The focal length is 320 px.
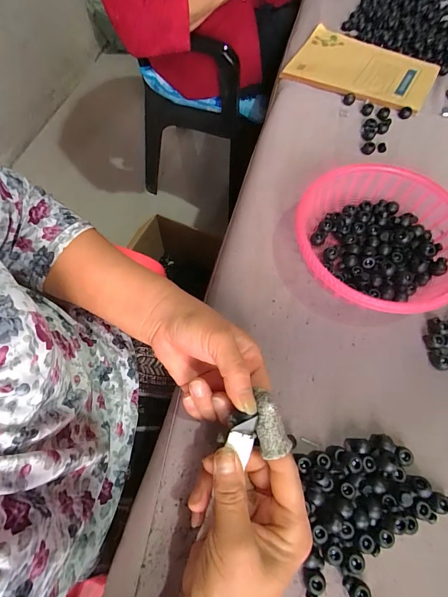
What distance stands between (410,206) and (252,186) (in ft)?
0.603

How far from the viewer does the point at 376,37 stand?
1.930 feet

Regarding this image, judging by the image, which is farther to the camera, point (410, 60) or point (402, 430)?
point (410, 60)

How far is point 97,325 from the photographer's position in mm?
371

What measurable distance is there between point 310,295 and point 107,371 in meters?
0.242

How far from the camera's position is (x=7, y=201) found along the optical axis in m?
0.264

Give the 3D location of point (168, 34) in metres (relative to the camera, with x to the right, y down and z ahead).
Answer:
(-0.102, -0.470, 0.574)

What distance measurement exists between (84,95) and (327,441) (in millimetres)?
1548

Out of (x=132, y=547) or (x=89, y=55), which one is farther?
(x=89, y=55)

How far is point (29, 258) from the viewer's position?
0.291 metres

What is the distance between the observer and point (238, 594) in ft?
0.611

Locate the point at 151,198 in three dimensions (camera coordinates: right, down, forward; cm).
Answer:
(-26.0, -34.9, 111.5)

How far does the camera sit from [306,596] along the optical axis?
0.824 feet

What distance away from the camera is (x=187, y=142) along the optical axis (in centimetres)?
117.7

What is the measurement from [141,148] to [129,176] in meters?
0.110

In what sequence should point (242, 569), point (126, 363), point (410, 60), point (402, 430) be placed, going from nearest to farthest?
point (242, 569) < point (402, 430) < point (126, 363) < point (410, 60)

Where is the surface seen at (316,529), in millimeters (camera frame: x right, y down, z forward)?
(72, 185, 261)

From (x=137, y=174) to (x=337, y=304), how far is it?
1.004 meters

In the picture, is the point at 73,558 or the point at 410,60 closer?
the point at 73,558

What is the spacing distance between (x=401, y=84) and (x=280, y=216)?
329 millimetres

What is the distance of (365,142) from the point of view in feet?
1.504

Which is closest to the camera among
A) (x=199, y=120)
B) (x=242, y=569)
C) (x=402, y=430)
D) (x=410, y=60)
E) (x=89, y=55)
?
(x=242, y=569)

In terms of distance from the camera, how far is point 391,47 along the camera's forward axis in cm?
57.9
